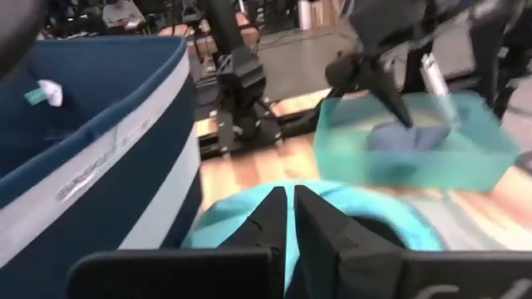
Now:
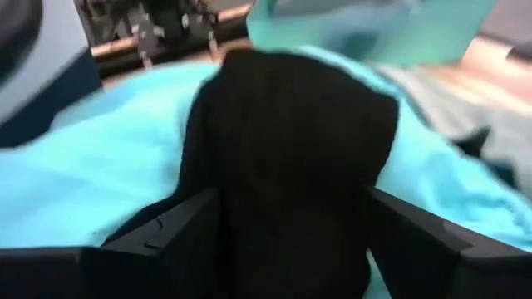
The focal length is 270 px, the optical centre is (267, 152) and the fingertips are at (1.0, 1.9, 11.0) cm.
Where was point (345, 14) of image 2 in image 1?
[390, 153]
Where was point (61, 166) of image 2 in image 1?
out of view
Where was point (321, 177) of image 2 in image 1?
out of view
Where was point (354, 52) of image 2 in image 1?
[397, 176]
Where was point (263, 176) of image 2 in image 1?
out of view
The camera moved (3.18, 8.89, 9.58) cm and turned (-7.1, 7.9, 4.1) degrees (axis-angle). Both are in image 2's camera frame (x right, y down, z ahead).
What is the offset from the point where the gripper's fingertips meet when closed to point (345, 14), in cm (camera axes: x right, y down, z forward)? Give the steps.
Same point in image 1: (390, 153)
Lens distortion: small
Corrected for the turn = (390, 153) rotated by (7.1, -7.9, -4.1) degrees = (347, 113)
Disparity in y = 113 − 14 = 99 px
Pixels from centre = 113 − 152 = -39 px
Depth = (focal length × move down − pixels from centre × move ahead) ÷ disparity = (270 × 8.89 − (-39) × 9.58) ÷ 99 = (2400.3 − (-373.62)) ÷ 99 = 2773.92 ÷ 99 = 28.0 cm
Right of the camera = (x − centre x) × depth ÷ focal length = (345 − 267) × 28.0 ÷ 270 = 8.1 cm
Down from the camera = (y − centre y) × depth ÷ focal length = (14 − 152) × 28.0 ÷ 270 = -14.3 cm
From the fingertips = (right, down, depth) − fingertips = (8.1, -14.3, 28.0) − (1.0, 1.9, 11.0) = (7.1, -16.2, 17.0) cm
Is that point where the fingertips would close? no
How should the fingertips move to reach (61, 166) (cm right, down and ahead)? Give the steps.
Same point in image 1: out of view, so can't triangulate
Estimated depth ≈ 10.8 cm
Right of the camera = (x − centre x) × depth ÷ focal length = (61 − 267) × 10.8 ÷ 270 = -8.2 cm
Down from the camera = (y − centre y) × depth ÷ focal length = (166 − 152) × 10.8 ÷ 270 = 0.6 cm
From the fingertips = (right, down, depth) − fingertips = (-8.2, 0.6, 10.8) − (1.0, 1.9, 11.0) = (-9.2, -1.3, -0.2) cm
Is that point where the fingertips would close? no
